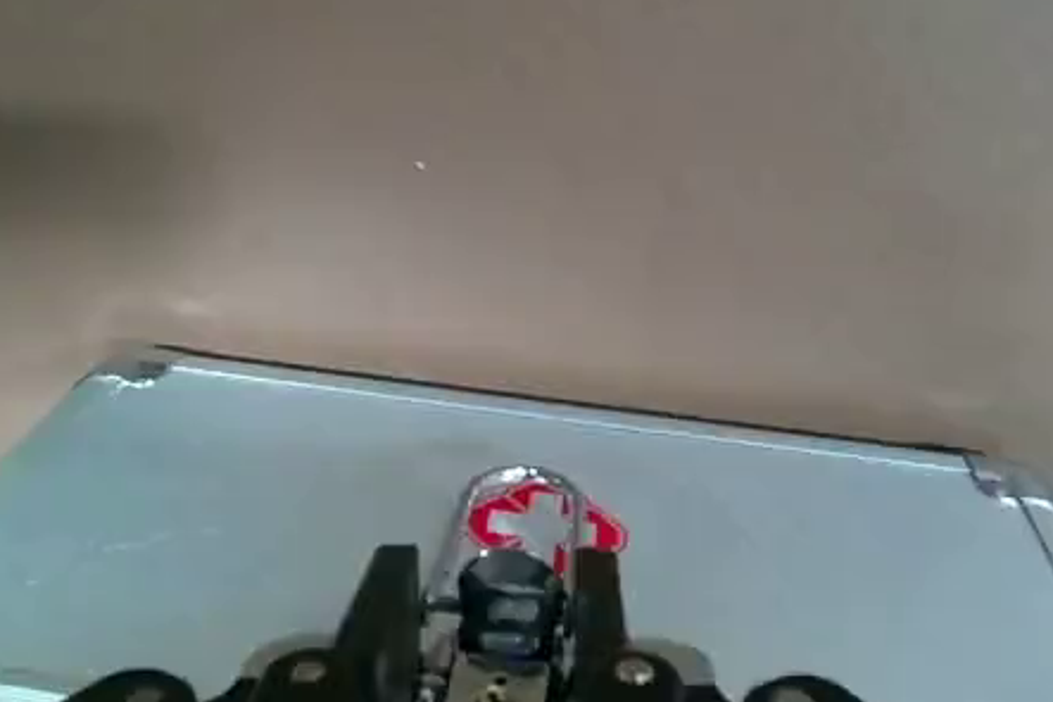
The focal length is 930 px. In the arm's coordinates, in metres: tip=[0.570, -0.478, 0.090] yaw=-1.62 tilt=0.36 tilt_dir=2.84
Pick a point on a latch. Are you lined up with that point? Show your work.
Latch: at (500, 600)
Going straight down, the gripper lands at: (499, 598)
Gap right in the picture ≈ 0.002 m
Gap up in the picture ≈ 0.009 m
Picture right, in the arm's axes = (cos(yaw), sin(yaw)) = (cos(-1.62), sin(-1.62)) = (-0.049, -0.999)
Picture up, in the arm's axes = (-sin(yaw), cos(yaw)) = (0.999, -0.049)
Move = gap right × picture right + gap up × picture up = 0.002 × (-0.049, -0.999) + 0.009 × (0.999, -0.049) = (0.009, -0.002) m
Goal = tip + move = (0.570, -0.478) + (0.009, -0.002) = (0.579, -0.480) m
Length of the move = √(0.009² + (-0.002)²) = 0.009 m
Lined up (within 0.02 m)? 0.009 < 0.02, so yes
